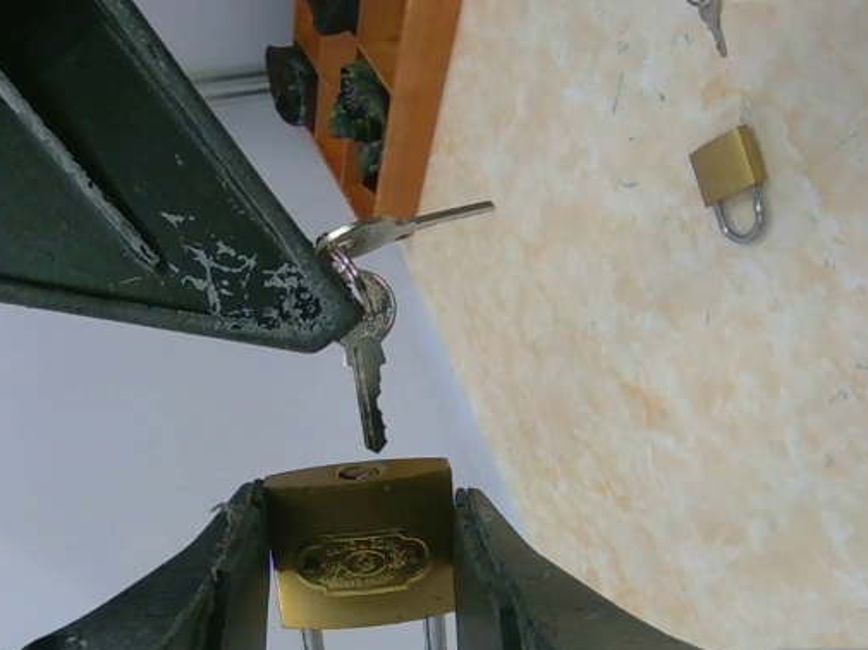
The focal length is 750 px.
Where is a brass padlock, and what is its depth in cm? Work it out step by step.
Location: (731, 172)
Edge pixels: (719, 136), (752, 241)
Size in pixels = sqrt((752 - 719)**2 + (241 - 136)**2) = 110 px
Physical size ~ 5.8 cm
Depth = focal length * physical size / size in pixels = 750 * 5.8 / 110 = 39.5 cm
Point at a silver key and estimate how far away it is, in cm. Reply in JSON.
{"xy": [372, 233], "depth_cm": 13.8}
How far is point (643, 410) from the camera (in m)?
0.520
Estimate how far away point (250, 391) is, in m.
0.778
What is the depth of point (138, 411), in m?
0.746
